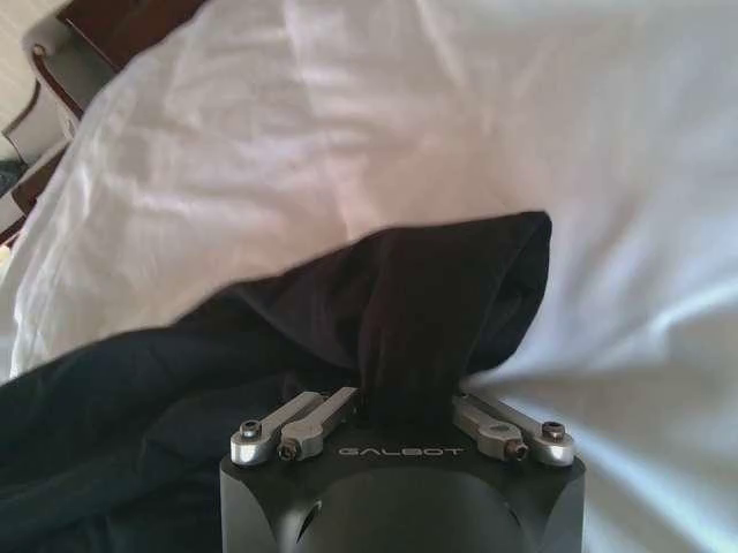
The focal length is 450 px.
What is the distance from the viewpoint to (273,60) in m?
0.619

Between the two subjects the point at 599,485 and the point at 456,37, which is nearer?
the point at 599,485

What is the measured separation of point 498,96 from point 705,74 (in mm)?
122

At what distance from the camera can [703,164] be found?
190 mm

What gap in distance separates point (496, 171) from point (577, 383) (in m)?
0.133

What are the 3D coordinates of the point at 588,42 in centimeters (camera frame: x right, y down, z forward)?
(14.5, -15.5, 28.8)

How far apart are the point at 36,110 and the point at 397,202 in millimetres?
3746

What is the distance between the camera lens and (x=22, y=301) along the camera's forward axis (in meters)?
0.615

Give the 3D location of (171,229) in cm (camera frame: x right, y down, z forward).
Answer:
(-21.2, -5.7, 49.5)

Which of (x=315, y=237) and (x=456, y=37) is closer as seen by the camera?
(x=315, y=237)

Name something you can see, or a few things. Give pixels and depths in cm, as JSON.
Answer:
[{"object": "white duvet", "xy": [381, 128], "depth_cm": 38.3}]

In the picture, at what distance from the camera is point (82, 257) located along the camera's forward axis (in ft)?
1.874

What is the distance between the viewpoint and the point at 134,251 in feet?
1.679

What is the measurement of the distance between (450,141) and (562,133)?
0.084m

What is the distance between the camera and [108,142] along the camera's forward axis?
2.792 feet

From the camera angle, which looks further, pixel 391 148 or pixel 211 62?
pixel 211 62

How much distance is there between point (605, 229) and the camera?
19.7cm

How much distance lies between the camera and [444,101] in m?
0.347
